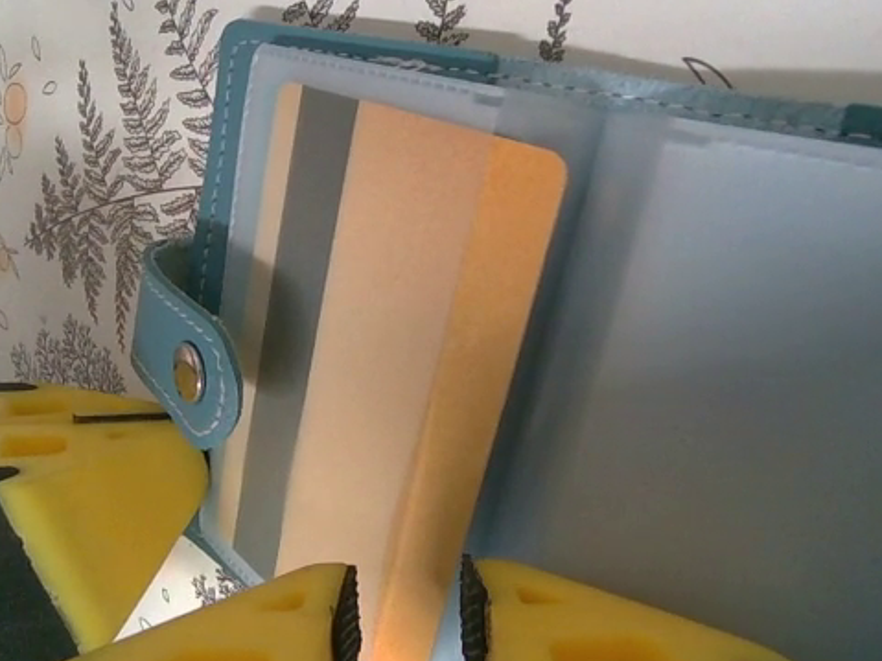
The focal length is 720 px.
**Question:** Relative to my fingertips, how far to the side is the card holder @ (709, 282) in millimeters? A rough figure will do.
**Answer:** 31 millimetres right

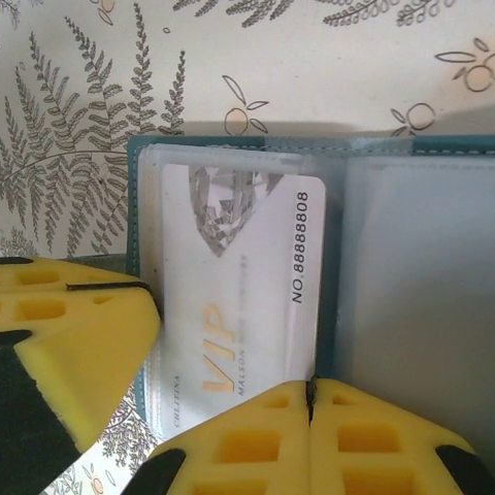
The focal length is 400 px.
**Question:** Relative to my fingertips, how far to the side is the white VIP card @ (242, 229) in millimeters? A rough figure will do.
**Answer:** 16 millimetres left

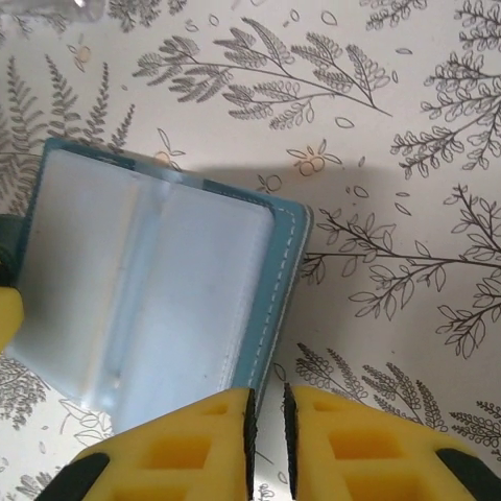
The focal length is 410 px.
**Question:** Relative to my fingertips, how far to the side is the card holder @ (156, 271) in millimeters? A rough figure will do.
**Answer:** 39 millimetres left

